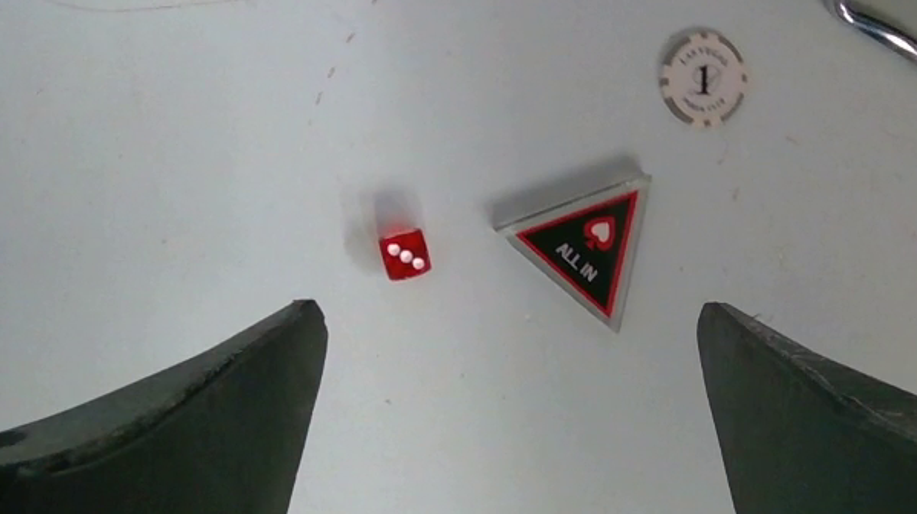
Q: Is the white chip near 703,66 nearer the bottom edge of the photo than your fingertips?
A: no
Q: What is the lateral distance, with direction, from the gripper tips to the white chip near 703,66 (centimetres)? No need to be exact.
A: right: 8 cm
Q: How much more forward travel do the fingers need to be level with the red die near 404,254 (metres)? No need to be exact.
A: 0.08 m
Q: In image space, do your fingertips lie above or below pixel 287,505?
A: above
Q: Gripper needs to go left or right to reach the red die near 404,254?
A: left
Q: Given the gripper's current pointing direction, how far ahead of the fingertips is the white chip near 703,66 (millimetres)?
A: 159 mm
